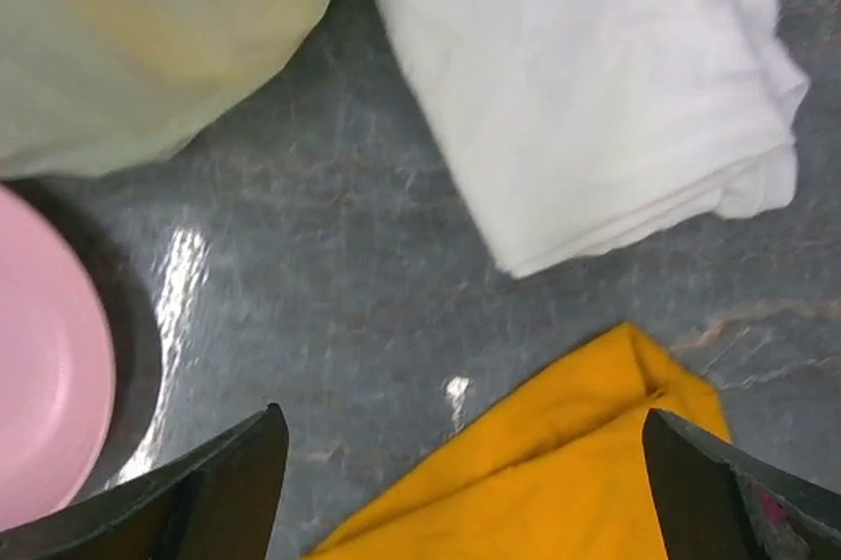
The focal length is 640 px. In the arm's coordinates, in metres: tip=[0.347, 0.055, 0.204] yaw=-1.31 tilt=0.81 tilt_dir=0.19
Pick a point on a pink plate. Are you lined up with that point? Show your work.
Pink plate: pixel (35, 366)
Where the gripper would land if lowered vertically: (438, 354)
Gap right in the picture ≈ -0.202 m
Gap up in the picture ≈ -0.004 m
Picture right, in the arm's axes = (cos(yaw), sin(yaw)) = (cos(-1.31), sin(-1.31)) = (0.258, -0.966)
Picture up, in the arm's axes = (-sin(yaw), cos(yaw)) = (0.966, 0.258)
Move = gap right × picture right + gap up × picture up = -0.202 × (0.258, -0.966) + (-0.004) × (0.966, 0.258) = (-0.056, 0.194) m
Goal = tip + move = (0.347, 0.055) + (-0.056, 0.194) = (0.291, 0.249) m
Length of the move = √((-0.056)² + 0.194²) = 0.202 m
Lined up (within 0.02 m)? 0.202 ≥ 0.02, so no
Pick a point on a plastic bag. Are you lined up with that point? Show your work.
Plastic bag: pixel (100, 51)
Where the gripper would land if lowered vertically: (438, 354)
Gap right in the picture ≈ -0.118 m
Gap up in the picture ≈ 0.113 m
Picture right, in the arm's axes = (cos(yaw), sin(yaw)) = (cos(-1.31), sin(-1.31)) = (0.258, -0.966)
Picture up, in the arm's axes = (-sin(yaw), cos(yaw)) = (0.966, 0.258)
Move = gap right × picture right + gap up × picture up = -0.118 × (0.258, -0.966) + 0.113 × (0.966, 0.258) = (0.079, 0.143) m
Goal = tip + move = (0.347, 0.055) + (0.079, 0.143) = (0.426, 0.198) m
Length of the move = √(0.079² + 0.143²) = 0.163 m
Lined up (within 0.02 m)? 0.163 ≥ 0.02, so no
